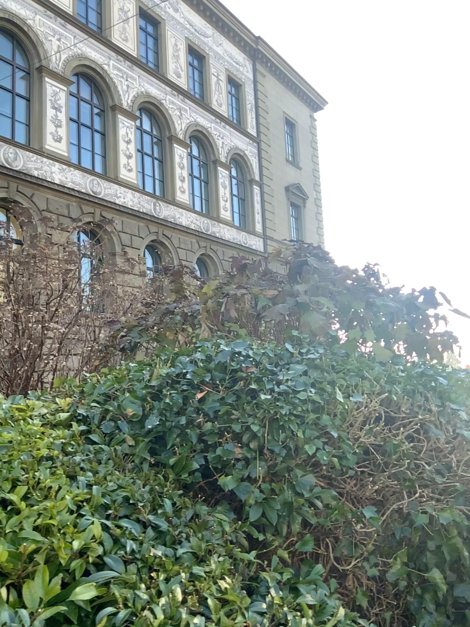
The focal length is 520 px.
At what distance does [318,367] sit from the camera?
223 centimetres

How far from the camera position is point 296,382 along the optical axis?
200 centimetres

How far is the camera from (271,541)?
1.65 m

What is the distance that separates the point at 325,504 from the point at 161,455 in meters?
0.60

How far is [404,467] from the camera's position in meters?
2.06

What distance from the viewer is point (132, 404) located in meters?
1.92

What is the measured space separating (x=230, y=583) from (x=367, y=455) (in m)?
0.93

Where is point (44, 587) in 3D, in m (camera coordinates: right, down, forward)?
(-0.40, 0.59, 1.09)

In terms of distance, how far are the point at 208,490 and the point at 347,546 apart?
58cm

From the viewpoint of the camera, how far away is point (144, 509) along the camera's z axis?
1.50m

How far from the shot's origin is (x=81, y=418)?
6.23ft

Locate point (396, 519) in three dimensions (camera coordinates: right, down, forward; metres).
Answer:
(0.61, 0.79, 1.94)

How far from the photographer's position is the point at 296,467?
185 centimetres

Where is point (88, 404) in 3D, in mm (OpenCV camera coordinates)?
(-549, 367, 1955)

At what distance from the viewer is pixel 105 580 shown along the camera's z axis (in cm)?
118

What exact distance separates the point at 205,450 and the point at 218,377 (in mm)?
282

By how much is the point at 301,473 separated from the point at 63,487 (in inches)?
32.1
